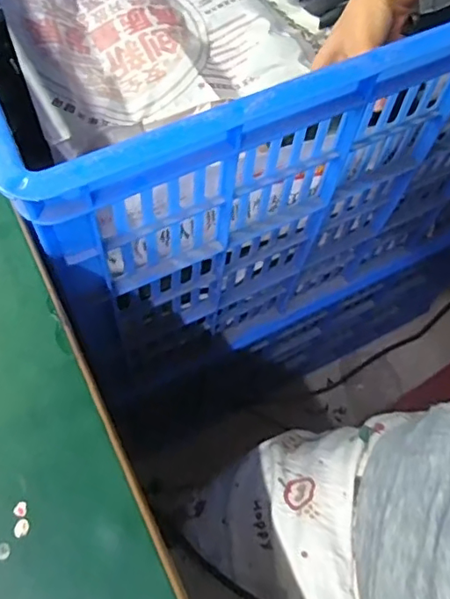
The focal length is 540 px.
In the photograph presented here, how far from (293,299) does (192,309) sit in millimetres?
186

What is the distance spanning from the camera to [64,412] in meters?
0.275

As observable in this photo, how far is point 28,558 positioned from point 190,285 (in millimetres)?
266

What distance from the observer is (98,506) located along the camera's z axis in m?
0.263

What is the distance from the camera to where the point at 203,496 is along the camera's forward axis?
19.16 inches

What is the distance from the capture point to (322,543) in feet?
1.322

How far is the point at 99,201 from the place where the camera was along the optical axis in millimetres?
297

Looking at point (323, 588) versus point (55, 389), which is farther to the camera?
point (323, 588)

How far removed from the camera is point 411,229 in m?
0.667

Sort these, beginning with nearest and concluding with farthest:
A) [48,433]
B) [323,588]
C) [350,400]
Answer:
[48,433], [323,588], [350,400]

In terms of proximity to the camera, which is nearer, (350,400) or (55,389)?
(55,389)

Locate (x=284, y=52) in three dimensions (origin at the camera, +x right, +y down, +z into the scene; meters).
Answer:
(0.067, -0.279, 0.578)

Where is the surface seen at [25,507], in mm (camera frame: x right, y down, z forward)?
(-92, 90, 261)

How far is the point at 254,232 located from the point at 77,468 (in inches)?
9.22

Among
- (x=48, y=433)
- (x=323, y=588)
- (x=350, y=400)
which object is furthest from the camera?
(x=350, y=400)

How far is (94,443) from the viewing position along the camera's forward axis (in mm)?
272

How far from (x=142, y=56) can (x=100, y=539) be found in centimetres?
47.2

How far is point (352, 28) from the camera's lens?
429mm

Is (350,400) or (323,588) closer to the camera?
(323,588)

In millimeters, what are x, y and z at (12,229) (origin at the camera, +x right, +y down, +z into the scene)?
(-130, -43, 318)

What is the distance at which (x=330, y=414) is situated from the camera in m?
1.045

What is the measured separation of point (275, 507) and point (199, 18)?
510mm

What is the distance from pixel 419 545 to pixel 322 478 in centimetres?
8.5
